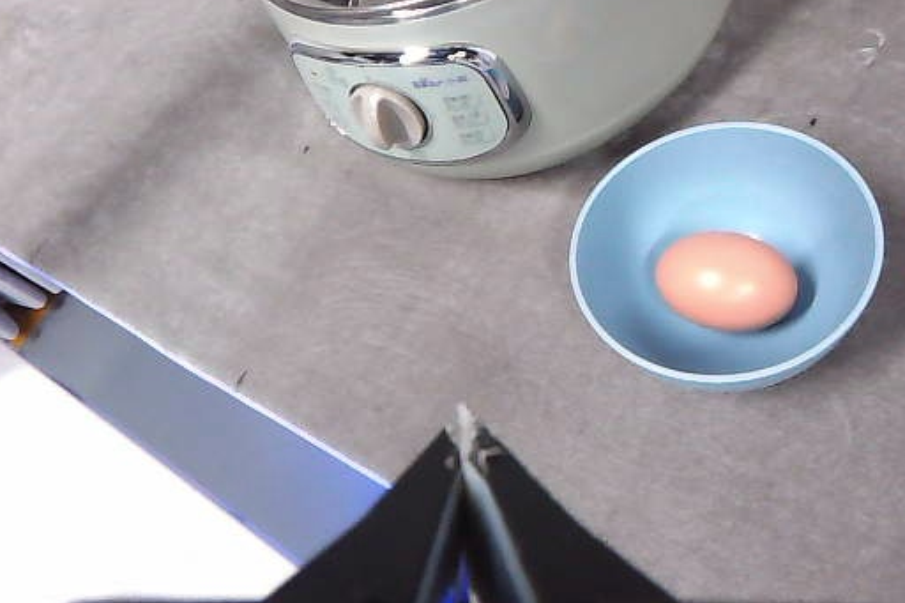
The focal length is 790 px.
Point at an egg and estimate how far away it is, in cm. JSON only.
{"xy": [725, 282], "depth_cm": 33.2}
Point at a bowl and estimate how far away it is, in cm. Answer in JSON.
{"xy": [764, 181], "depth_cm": 35.4}
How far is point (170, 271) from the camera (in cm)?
50.3
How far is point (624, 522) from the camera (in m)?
0.34
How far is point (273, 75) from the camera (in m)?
0.56
